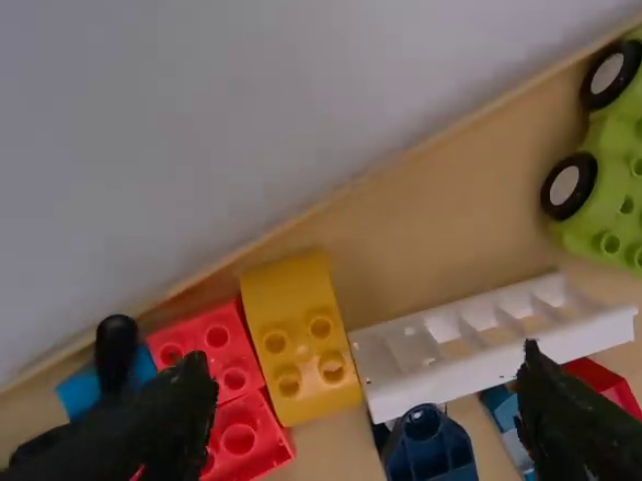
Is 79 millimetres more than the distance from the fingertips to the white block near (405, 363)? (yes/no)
yes

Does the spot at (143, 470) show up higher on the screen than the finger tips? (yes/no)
No.

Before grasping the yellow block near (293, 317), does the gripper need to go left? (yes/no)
yes

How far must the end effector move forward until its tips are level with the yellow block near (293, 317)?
Close to 5 centimetres.

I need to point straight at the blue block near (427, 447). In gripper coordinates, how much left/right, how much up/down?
To line the gripper up with the blue block near (427, 447) in its own frame, it should move 2 centimetres right and 6 centimetres down.

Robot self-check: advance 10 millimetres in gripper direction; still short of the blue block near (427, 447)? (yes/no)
yes

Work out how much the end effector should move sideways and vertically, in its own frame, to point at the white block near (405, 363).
It's 2 centimetres right and 4 centimetres down in the gripper's frame.

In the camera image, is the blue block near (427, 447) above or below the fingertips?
In the camera image, the blue block near (427, 447) is below the fingertips.

